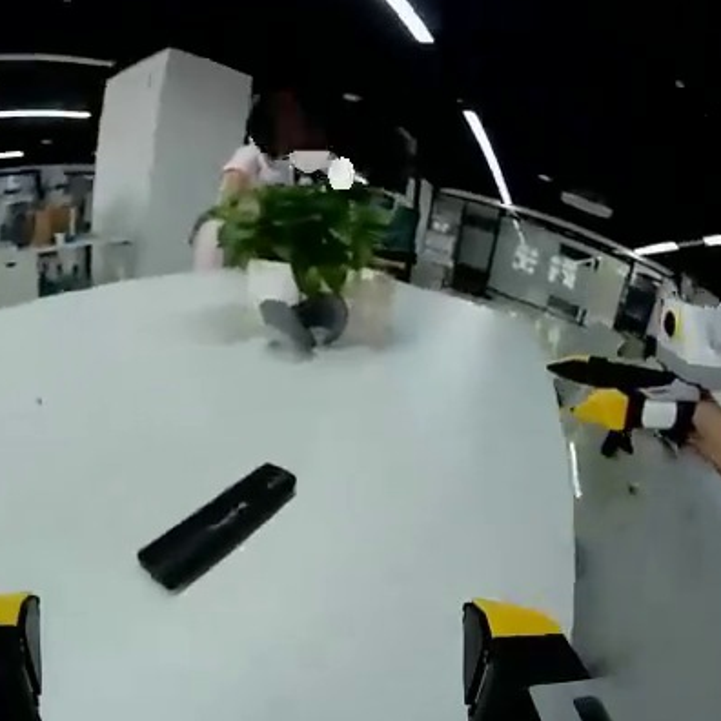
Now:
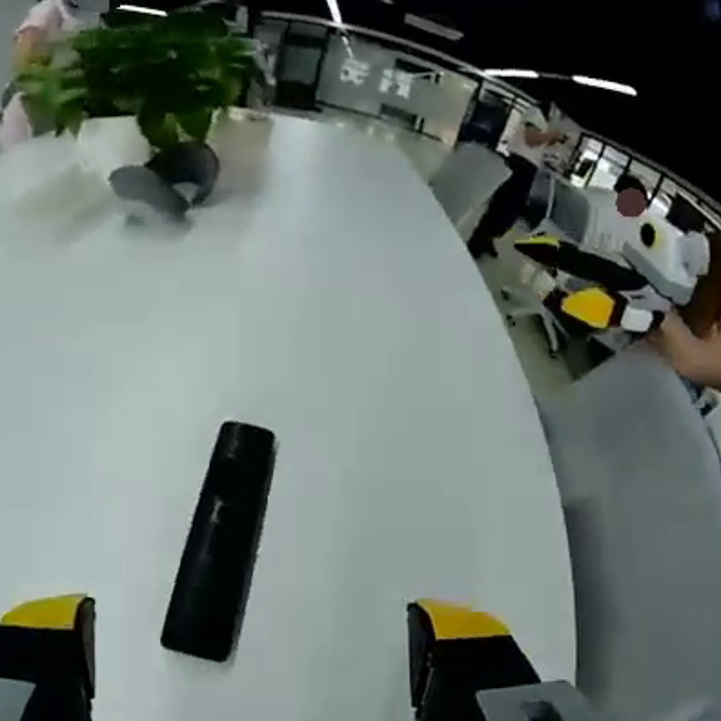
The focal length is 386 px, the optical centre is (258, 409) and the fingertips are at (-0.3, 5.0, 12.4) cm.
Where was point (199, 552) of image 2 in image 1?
[211, 524]
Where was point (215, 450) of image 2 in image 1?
[250, 475]
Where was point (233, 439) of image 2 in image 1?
[269, 474]
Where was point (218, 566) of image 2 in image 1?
[214, 534]
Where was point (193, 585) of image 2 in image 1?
[197, 540]
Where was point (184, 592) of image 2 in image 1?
[186, 541]
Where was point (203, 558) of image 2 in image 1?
[212, 528]
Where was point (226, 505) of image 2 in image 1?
[247, 507]
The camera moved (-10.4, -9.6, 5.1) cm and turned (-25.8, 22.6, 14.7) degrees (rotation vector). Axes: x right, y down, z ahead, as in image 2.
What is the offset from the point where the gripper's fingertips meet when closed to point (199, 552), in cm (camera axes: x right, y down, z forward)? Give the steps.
Same point in image 1: (211, 524)
Lens distortion: small
With the camera's turn undone = (211, 524) rotated by (25.8, -22.6, -14.7) degrees = (56, 379)
Disparity in y = 379 - 552 = -173 px
Pixels from centre = 379 - 409 = -30 px
Depth = (focal length * move down - pixels from centre * move ahead) / disparity = (386 * (-9.6) - (-30) * 5.1) / (-173) = (-3705.6 - (-153)) / (-173) = -3552.6 / (-173) = 20.5 cm
Right of the camera ≈ -3.3 cm
Down from the camera ≈ 8.1 cm
Offset = (right, down, depth) - fingertips = (-3.3, 8.1, 20.5) - (-0.3, 5.0, 12.4) = (-3.0, 3.1, 8.1) cm
Between the fingers? no
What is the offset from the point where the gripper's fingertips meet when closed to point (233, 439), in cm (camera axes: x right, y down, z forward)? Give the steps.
Same point in image 1: (269, 474)
Lens distortion: small
With the camera's turn undone = (269, 474) rotated by (25.8, -22.6, -14.7) degrees = (101, 311)
Disparity in x = 101 - 233 = -132 px
Pixels from centre = 101 - 258 = -157 px
Depth = (focal length * move right - pixels from centre * move ahead) / disparity = (386 * (-10.4) - (-157) * 5.1) / (-132) = (-4014.4 - (-800.7)) / (-132) = -3213.7 / (-132) = 24.3 cm
Right of the camera = (x - centre x) * depth / focal length = (233 - 258) * 24.3 / 386 = -1.6 cm
Down from the camera = (y - centre y) * depth / focal length = (439 - 409) * 24.3 / 386 = 1.9 cm
Offset = (right, down, depth) - fingertips = (-1.6, 1.9, 24.3) - (-0.3, 5.0, 12.4) = (-1.3, -3.1, 11.9) cm
Between the fingers? no
